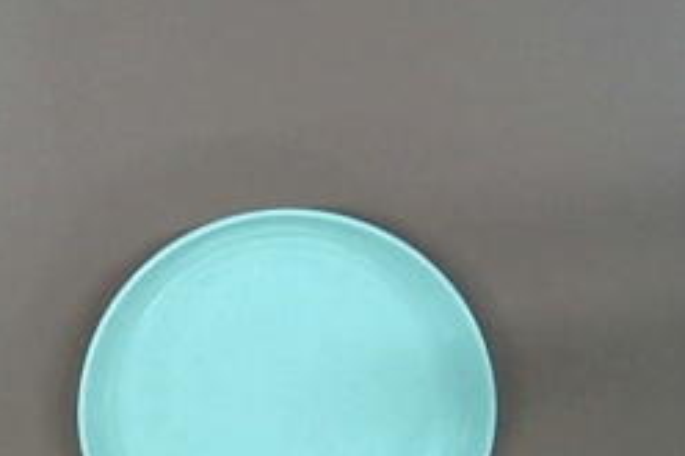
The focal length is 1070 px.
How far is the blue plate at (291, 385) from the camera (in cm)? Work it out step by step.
Physical size ≈ 19.8 cm
Opposite edges: (81, 411), (495, 411)
Size in pixels = 495 - 81 = 414 px
Distance from the camera = focal length * physical size / size in pixels = 1070 * 19.8 / 414 = 51.2 cm
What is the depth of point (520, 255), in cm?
52.5
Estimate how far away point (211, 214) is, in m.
0.522
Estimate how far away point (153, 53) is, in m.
0.513
